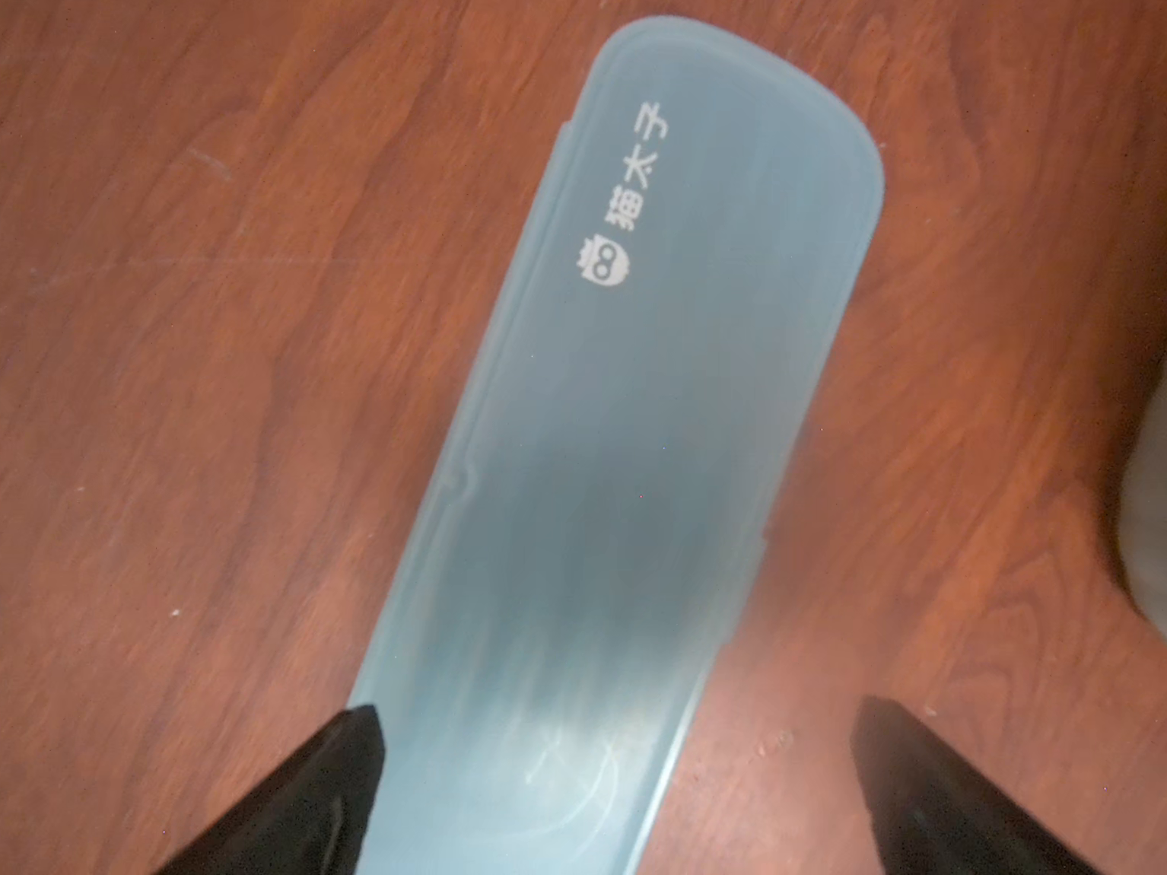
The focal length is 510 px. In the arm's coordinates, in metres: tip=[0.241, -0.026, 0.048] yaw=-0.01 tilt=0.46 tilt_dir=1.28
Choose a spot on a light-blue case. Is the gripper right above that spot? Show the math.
Light-blue case: at (580, 562)
Spot straight below the gripper: (607, 649)
Offset right in the picture ≈ -0.006 m
Offset up in the picture ≈ 0.020 m
Picture right, in the arm's axes = (cos(yaw), sin(yaw)) = (cos(-0.01), sin(-0.01)) = (1.000, -0.010)
Picture up, in the arm's axes = (-sin(yaw), cos(yaw)) = (0.010, 1.000)
Move = offset right · picture right + offset up · picture up = -0.006 · (1.000, -0.010) + 0.020 · (0.010, 1.000) = (-0.006, 0.020) m
New position = tip + move = (0.241, -0.026) + (-0.006, 0.020) = (0.235, -0.006) m
Distance to move = √((-0.006)² + 0.020²) = 0.021 m
Lined up (within 0.02 m)? 0.021 ≥ 0.02, so no
